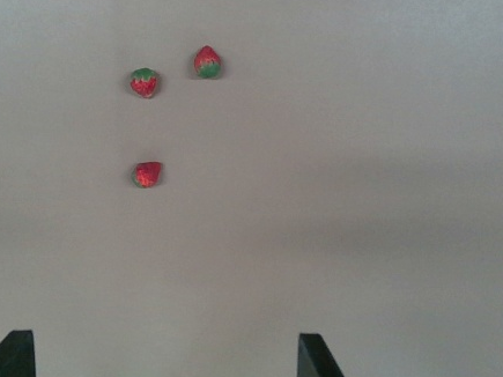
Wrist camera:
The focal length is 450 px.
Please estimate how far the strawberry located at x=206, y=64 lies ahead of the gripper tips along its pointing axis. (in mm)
378

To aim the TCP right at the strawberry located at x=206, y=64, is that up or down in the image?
up

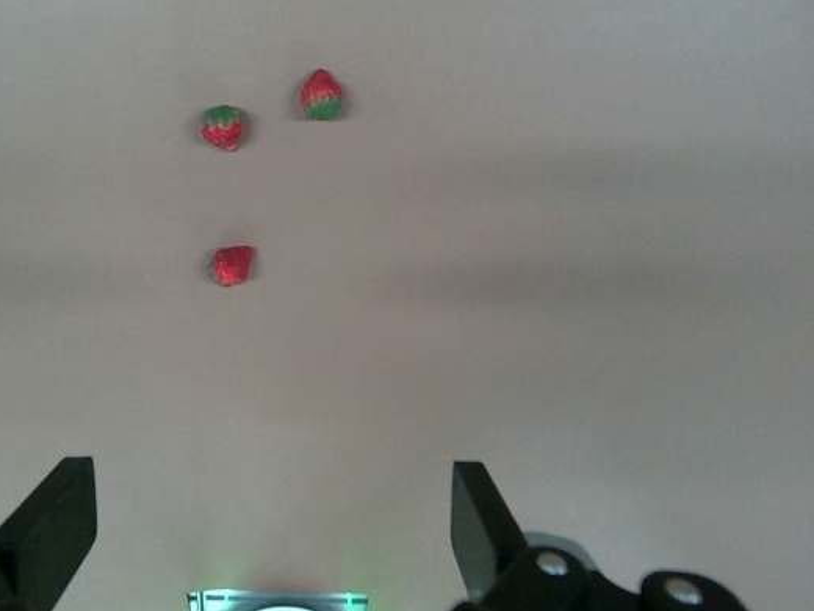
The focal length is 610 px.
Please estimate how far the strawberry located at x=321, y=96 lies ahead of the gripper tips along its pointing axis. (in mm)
304

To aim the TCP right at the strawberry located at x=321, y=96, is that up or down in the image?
up

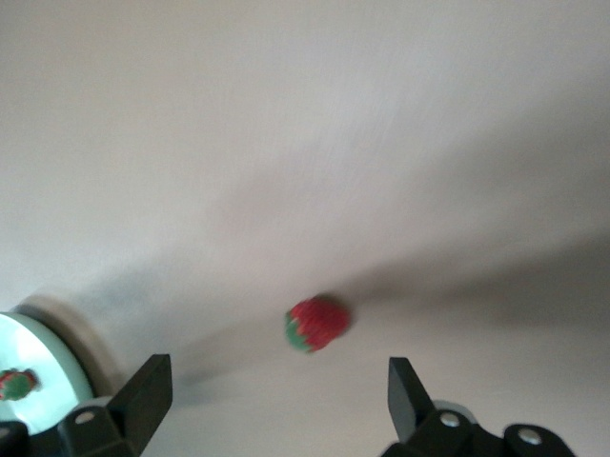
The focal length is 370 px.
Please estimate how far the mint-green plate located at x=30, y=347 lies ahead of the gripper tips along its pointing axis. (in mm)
200

